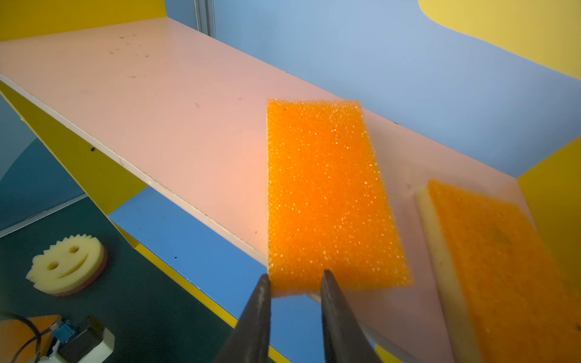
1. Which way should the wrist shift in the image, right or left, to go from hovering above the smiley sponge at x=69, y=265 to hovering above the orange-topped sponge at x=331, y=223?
right
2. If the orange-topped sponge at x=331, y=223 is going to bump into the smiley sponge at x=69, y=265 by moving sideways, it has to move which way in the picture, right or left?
left
